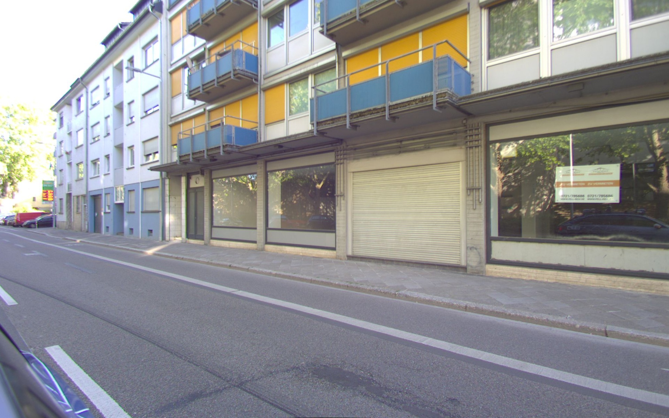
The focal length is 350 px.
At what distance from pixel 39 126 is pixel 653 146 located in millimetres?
100914

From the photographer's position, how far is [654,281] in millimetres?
5985

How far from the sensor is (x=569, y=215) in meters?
17.7

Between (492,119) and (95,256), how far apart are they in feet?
48.7

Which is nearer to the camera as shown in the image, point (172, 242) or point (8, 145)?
point (172, 242)

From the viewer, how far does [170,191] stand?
60.8 feet

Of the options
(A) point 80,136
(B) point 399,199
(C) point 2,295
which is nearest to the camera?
(C) point 2,295

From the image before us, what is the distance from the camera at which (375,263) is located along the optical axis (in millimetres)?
9769

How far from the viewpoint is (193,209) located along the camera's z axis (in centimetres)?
1678

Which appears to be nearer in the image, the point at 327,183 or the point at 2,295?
the point at 2,295

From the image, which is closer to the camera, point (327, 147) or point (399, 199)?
point (399, 199)

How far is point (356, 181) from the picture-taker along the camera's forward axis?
1027 centimetres

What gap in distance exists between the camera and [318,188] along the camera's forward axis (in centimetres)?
2121

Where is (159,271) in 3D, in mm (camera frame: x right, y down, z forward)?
(-4724, 1736, 9693)

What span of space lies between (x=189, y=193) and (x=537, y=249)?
15003mm

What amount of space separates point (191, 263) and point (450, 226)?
8.30m

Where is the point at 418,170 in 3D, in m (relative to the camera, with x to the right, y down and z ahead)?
(2.31, -0.94, 8.96)

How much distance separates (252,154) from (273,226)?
2749 mm

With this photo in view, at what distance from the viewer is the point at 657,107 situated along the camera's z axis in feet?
19.7

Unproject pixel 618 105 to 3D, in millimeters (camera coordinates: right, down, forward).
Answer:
(5255, -1817, 6319)

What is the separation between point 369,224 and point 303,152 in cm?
348

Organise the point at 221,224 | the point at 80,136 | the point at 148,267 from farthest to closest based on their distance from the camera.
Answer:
the point at 80,136, the point at 221,224, the point at 148,267

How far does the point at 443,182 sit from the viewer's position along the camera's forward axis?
8.50 metres
